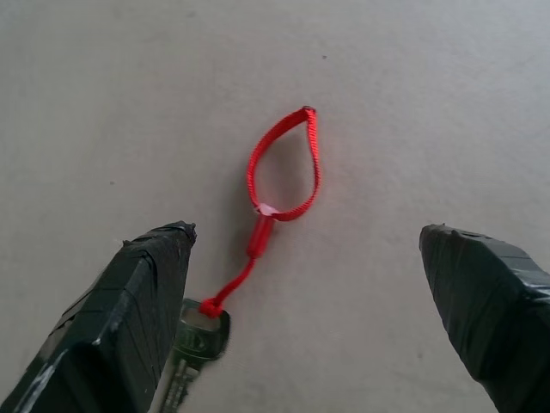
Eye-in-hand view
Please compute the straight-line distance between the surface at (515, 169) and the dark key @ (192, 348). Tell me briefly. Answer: About 0.153 m apart.
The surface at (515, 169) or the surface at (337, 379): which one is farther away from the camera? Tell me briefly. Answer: Probably the surface at (515, 169).
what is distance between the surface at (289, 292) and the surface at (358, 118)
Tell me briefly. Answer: Best guess: 0.083 m.
